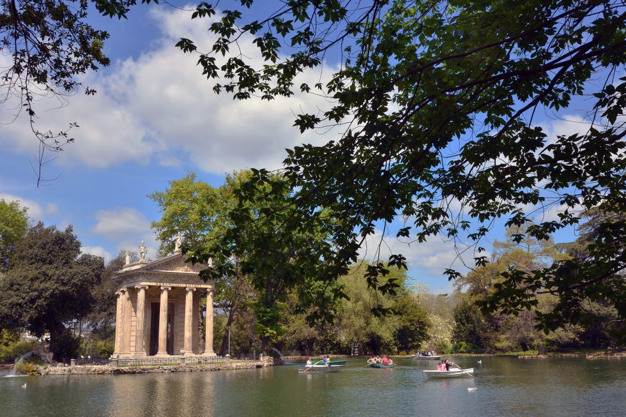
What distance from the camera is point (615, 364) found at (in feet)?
126

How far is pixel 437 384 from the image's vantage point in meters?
27.8

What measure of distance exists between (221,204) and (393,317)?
23653mm

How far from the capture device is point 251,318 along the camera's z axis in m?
53.7

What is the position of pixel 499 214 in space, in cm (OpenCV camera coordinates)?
(372, 11, 1021)

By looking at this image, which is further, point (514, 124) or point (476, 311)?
point (476, 311)

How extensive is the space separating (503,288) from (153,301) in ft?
150

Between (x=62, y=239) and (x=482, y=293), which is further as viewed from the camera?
(x=482, y=293)

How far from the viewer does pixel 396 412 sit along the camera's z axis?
18188mm

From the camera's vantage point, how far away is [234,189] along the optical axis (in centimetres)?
747

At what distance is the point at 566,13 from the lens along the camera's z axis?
668 cm

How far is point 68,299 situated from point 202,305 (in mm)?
13805

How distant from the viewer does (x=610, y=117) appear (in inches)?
266

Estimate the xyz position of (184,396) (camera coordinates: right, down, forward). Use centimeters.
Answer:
(-574, 842, 2291)

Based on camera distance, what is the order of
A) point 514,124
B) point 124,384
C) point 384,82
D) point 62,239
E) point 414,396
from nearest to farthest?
point 384,82 → point 514,124 → point 414,396 → point 124,384 → point 62,239

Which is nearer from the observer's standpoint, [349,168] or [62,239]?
[349,168]

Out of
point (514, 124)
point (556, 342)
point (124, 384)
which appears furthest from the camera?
point (556, 342)

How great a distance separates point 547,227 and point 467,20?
4.31m

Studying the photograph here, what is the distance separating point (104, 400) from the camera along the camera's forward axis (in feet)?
71.4

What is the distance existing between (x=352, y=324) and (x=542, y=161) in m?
51.6

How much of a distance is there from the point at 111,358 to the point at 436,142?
40.5 metres

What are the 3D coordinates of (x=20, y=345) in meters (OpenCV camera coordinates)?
(-25.87, 12.13, 45.16)

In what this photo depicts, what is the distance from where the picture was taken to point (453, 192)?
8.40 m
